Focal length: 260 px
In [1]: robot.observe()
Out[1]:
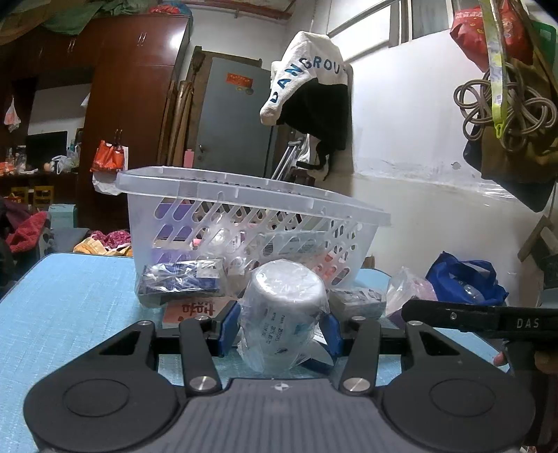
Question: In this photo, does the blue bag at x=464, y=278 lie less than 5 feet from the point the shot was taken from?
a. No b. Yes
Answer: b. Yes

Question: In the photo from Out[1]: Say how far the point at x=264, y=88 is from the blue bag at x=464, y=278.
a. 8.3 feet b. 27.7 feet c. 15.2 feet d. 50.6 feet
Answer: a. 8.3 feet

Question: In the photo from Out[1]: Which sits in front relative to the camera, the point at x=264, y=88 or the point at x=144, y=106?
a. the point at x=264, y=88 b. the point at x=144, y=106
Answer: b. the point at x=144, y=106

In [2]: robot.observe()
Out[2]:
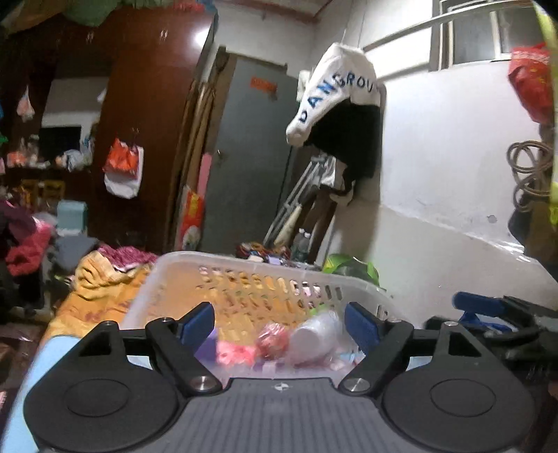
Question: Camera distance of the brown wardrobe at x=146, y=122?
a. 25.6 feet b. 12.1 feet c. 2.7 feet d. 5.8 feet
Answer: d. 5.8 feet

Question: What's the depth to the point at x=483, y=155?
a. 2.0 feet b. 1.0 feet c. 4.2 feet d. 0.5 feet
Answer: a. 2.0 feet

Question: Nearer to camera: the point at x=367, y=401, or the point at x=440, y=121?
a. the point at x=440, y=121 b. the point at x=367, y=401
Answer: b. the point at x=367, y=401

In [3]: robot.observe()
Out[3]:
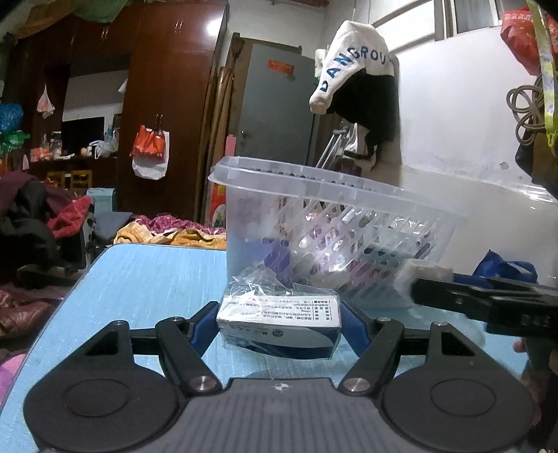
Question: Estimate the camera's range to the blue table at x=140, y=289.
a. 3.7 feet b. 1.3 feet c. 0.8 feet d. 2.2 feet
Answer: c. 0.8 feet

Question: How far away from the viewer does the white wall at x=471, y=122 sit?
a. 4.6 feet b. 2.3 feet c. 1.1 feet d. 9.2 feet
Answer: b. 2.3 feet

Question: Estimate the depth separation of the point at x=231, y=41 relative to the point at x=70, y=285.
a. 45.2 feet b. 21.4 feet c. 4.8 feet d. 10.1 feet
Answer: c. 4.8 feet

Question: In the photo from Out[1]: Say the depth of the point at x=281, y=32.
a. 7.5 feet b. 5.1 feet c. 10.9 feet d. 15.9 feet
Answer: a. 7.5 feet

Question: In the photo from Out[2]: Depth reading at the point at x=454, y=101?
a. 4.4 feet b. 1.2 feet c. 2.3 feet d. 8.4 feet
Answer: c. 2.3 feet

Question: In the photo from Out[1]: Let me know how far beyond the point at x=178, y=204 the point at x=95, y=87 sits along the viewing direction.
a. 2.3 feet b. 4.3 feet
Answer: b. 4.3 feet

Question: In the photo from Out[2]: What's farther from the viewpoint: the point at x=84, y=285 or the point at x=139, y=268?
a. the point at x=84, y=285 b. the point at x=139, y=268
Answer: b. the point at x=139, y=268

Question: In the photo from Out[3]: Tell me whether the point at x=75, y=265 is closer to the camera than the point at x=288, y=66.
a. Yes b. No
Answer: a. Yes

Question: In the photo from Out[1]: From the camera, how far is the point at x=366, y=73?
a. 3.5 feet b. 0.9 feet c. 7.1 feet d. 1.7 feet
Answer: a. 3.5 feet

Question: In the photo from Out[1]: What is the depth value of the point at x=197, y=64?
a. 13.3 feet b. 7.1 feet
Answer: b. 7.1 feet

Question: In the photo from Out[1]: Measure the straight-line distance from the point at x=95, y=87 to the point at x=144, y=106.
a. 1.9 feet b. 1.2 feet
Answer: a. 1.9 feet

